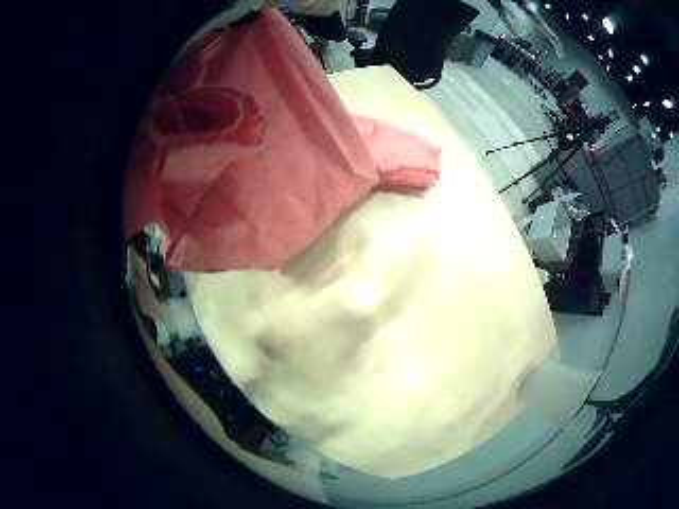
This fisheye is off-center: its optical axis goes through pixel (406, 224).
What depth would a depth sensor at the camera report for the surface at <518, 274>?
A. 31.5 cm
B. 15.7 cm

A

Distance of the surface at <425, 236> relative to the surface at <542, 147>?
A. 513.1 cm
B. 281.7 cm

B

In this picture, how far from the camera is the surface at <397, 266>?
A. 7.8 cm
B. 25.9 cm
C. 14.2 cm

B

How far is the surface at <425, 236> from where the picture was taken?
A. 19.2 cm
B. 28.3 cm
C. 13.0 cm

B

Are the camera and the surface at <344, 255> more than 33 cm apart?
A. No
B. Yes

A

What's the camera depth reading for the surface at <433, 348>?
A. 23.7 cm
B. 13.9 cm

A

Which one is deeper in the image, the surface at <542, 147> or the surface at <416, 174>?
A. the surface at <542, 147>
B. the surface at <416, 174>

A

Calculate the distance from the surface at <433, 348> to the surface at <416, 174>.
A. 31.8 cm
B. 16.0 cm
C. 62.9 cm

A

